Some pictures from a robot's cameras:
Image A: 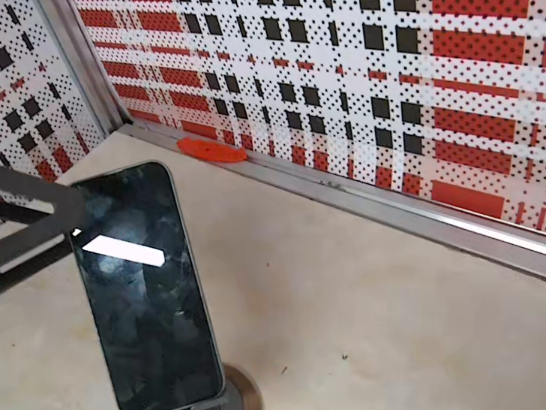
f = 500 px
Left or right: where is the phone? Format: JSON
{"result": "left"}

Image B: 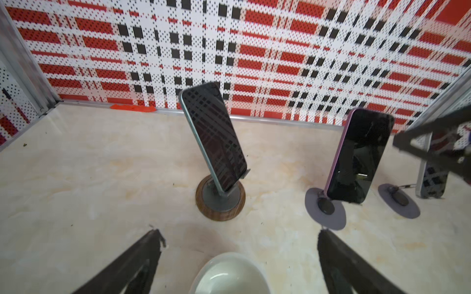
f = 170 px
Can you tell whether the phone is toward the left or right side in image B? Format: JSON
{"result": "right"}

